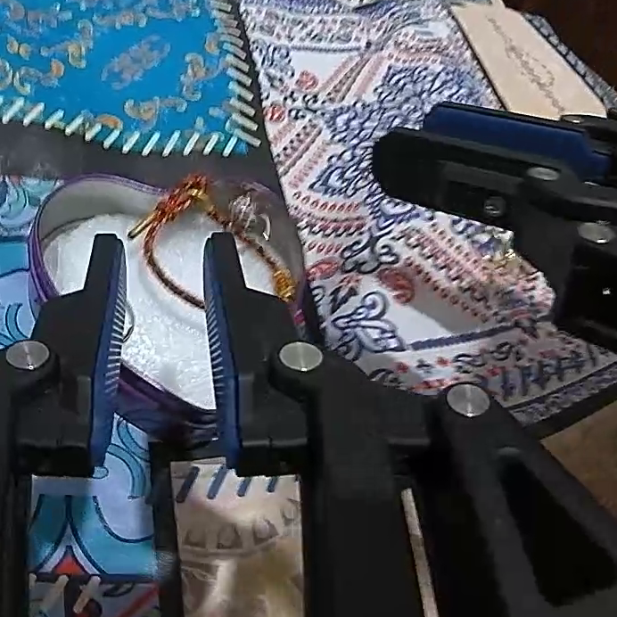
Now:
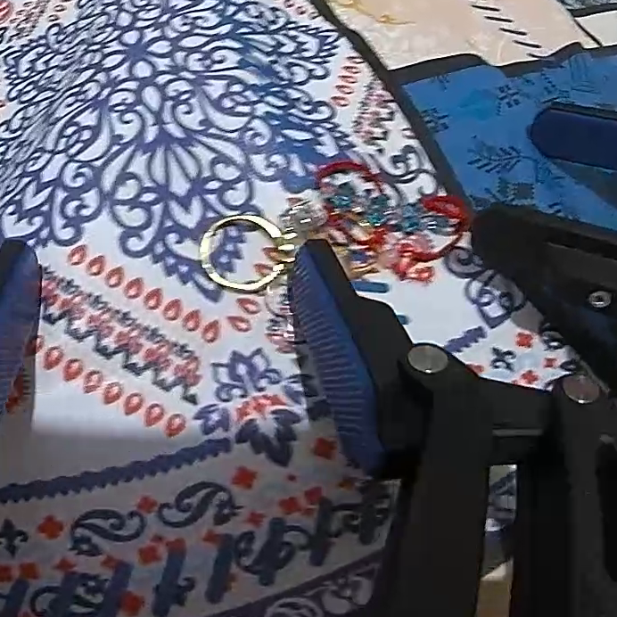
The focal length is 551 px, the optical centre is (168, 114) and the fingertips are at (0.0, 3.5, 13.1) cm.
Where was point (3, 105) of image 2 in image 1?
[329, 144]
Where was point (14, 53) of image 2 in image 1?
[329, 113]
